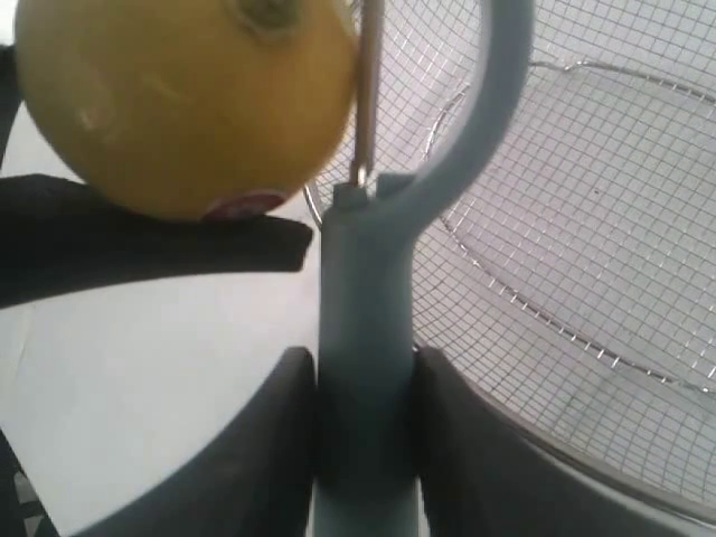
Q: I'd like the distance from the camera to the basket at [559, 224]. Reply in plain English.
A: The basket at [559, 224] lies at roughly 276 mm from the camera.
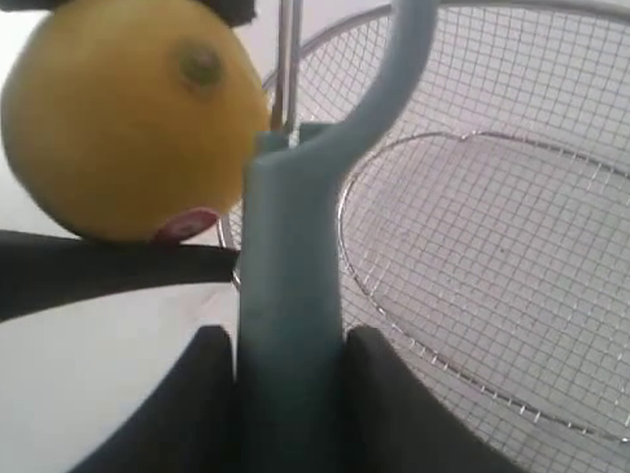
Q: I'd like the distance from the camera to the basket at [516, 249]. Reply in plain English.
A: The basket at [516, 249] lies at roughly 336 mm from the camera.
